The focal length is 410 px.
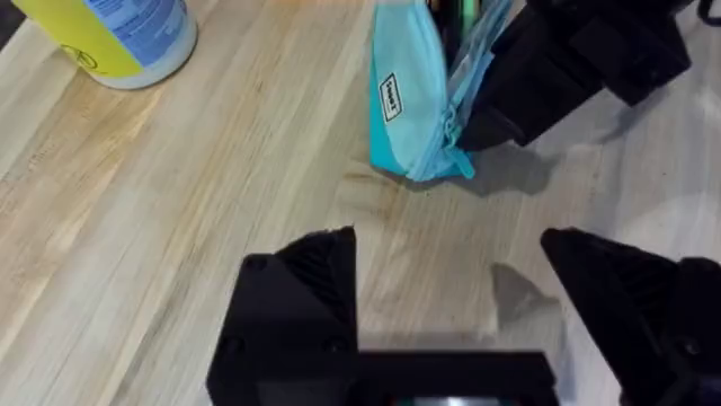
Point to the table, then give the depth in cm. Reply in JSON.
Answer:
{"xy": [169, 226], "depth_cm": 32.3}

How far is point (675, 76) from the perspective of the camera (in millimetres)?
171

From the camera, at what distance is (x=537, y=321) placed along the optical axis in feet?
0.93

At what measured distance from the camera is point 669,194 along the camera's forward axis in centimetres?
30.6

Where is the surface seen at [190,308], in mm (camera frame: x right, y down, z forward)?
(-122, 74, 300)

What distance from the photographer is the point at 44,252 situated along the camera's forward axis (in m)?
0.32

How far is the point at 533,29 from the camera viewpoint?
0.20 meters

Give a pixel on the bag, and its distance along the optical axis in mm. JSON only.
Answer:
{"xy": [406, 102], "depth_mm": 284}

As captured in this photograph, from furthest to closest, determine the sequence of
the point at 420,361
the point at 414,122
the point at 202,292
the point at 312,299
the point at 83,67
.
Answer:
the point at 83,67 > the point at 202,292 > the point at 414,122 > the point at 312,299 > the point at 420,361

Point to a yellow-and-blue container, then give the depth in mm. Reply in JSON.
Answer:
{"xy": [113, 34], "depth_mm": 308}

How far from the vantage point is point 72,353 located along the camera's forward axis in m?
0.29

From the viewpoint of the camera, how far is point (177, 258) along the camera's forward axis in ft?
1.03

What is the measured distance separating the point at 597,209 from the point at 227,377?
28.3 centimetres

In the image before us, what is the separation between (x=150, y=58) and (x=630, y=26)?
13.27 inches

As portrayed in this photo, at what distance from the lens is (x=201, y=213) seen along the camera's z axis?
32.5 centimetres

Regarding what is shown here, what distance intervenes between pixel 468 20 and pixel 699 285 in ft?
0.88

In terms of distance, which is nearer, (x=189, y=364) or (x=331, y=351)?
(x=331, y=351)

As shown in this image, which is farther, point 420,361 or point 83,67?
point 83,67

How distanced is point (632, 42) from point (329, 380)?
17.7 cm

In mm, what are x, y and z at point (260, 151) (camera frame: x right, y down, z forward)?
(-80, -46, 340)
